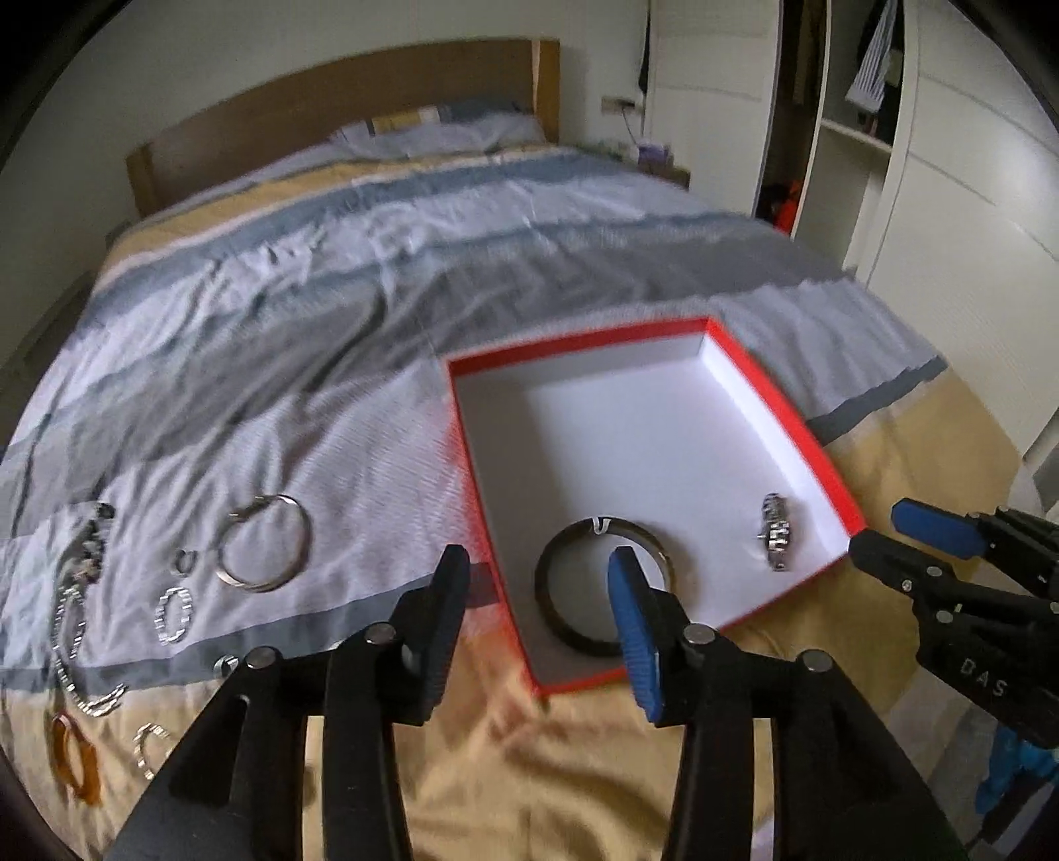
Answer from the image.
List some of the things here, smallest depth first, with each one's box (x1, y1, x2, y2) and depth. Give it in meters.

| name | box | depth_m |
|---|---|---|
| silver ring | [213, 654, 240, 680] | 0.155 |
| silver ring | [758, 493, 791, 571] | 0.210 |
| dark round bangle | [534, 517, 674, 658] | 0.220 |
| red and white box | [448, 318, 865, 694] | 0.273 |

